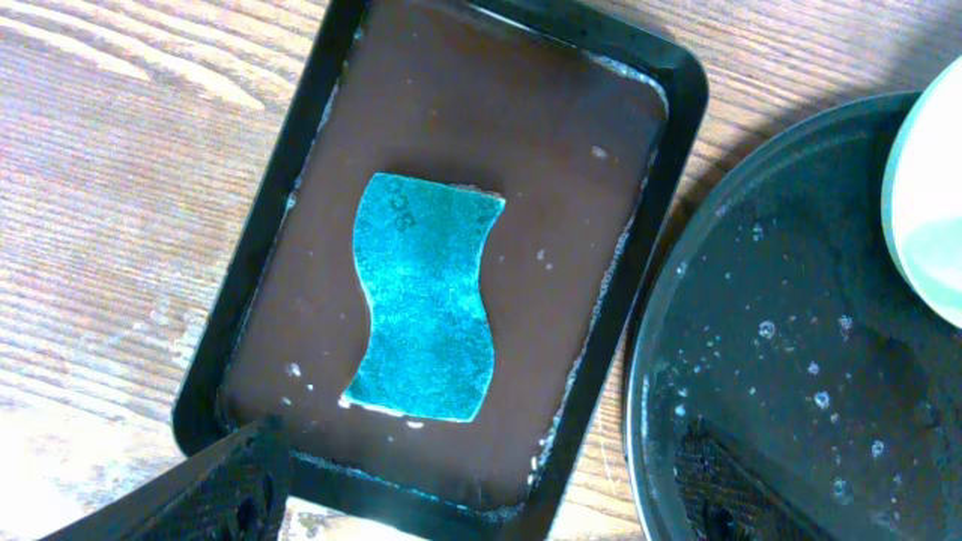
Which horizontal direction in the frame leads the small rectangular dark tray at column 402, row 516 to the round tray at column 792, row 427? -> right
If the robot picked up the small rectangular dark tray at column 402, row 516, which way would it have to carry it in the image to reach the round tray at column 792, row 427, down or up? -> up
